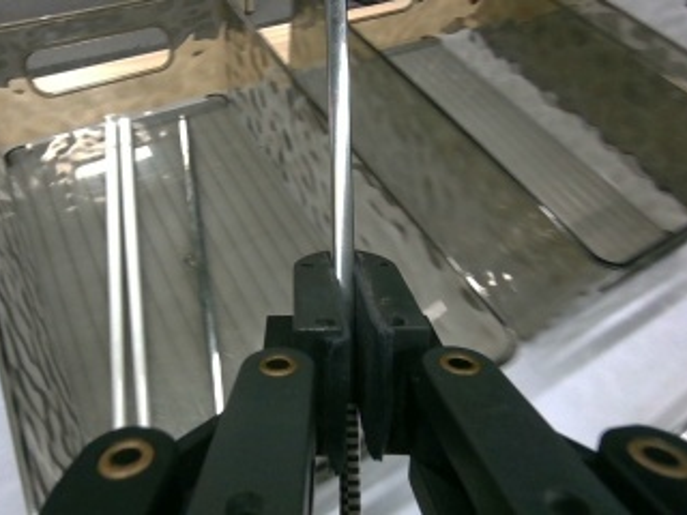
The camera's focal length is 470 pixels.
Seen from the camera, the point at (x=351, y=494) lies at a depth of 8.6 cm.
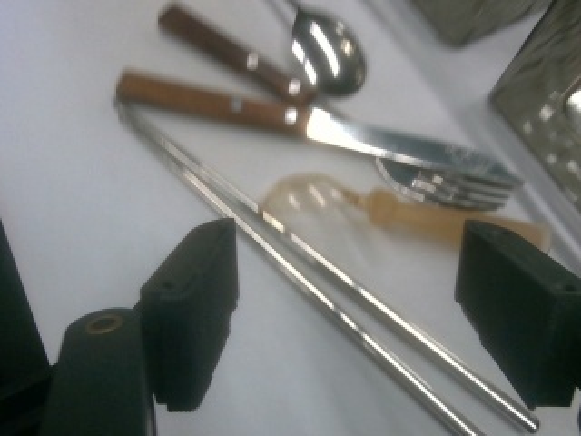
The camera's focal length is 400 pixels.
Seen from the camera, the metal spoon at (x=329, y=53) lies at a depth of 20.9 cm.
